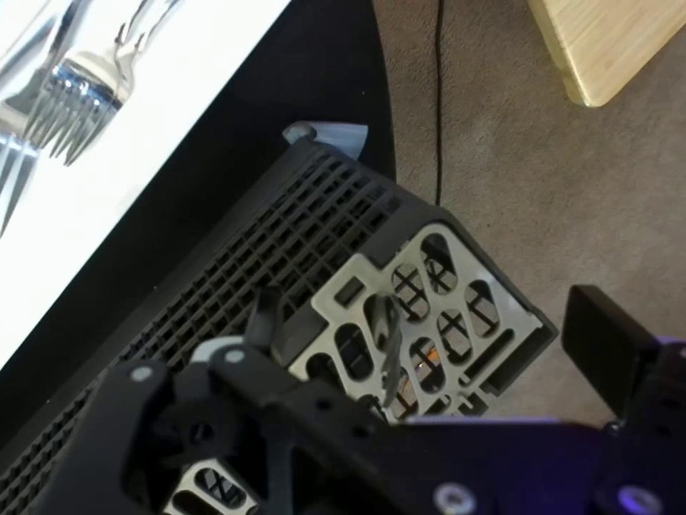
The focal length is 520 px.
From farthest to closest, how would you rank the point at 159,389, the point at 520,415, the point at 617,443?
the point at 520,415
the point at 159,389
the point at 617,443

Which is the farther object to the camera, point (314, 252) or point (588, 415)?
point (588, 415)

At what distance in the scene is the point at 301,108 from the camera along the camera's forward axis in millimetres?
297

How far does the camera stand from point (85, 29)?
0.230 meters

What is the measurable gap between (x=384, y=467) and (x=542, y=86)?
1.431 meters

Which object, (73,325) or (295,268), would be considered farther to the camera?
(73,325)

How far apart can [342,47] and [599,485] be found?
26.7 cm

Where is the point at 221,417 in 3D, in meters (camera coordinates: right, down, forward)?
(-0.026, 0.034, 0.112)

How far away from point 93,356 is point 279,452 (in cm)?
24.6

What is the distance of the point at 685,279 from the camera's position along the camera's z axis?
2.066 metres

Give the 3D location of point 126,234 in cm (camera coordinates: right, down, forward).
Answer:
(-11.8, -1.3, 28.4)

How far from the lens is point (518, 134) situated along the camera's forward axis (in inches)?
53.95

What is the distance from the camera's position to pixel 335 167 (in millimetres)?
266

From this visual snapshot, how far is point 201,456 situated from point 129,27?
204mm

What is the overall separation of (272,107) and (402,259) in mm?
136

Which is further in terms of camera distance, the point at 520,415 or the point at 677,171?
the point at 520,415

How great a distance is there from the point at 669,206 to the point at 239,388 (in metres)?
2.055

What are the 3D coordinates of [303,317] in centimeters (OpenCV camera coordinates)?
(-1.5, 2.3, 20.2)

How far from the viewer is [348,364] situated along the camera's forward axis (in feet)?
0.677

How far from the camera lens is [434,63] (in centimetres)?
116.9

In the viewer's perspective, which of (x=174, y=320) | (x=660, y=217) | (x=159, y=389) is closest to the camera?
(x=159, y=389)

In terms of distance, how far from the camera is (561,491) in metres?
0.081

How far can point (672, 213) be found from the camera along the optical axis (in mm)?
1831
